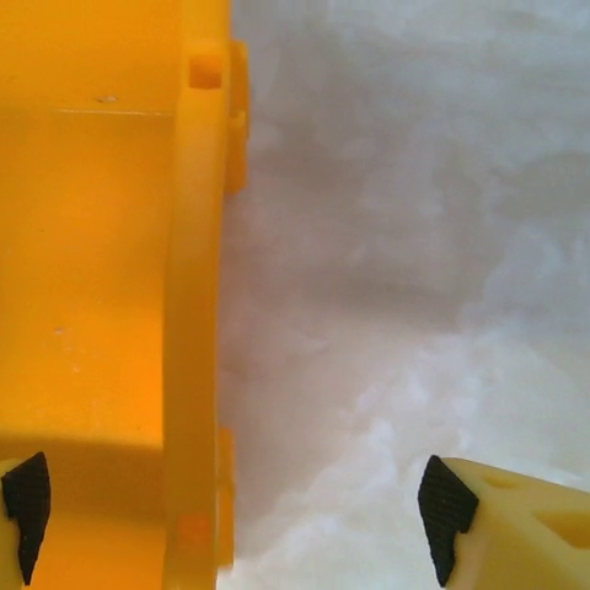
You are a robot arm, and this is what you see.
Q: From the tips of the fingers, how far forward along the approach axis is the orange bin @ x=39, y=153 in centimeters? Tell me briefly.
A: The approach-axis offset between the TCP and the orange bin @ x=39, y=153 is 11.1cm.
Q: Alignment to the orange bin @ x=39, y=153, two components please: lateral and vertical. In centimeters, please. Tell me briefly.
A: Depth aside, aligning with the orange bin @ x=39, y=153 needs a move of 6.9cm left and 4.5cm up.
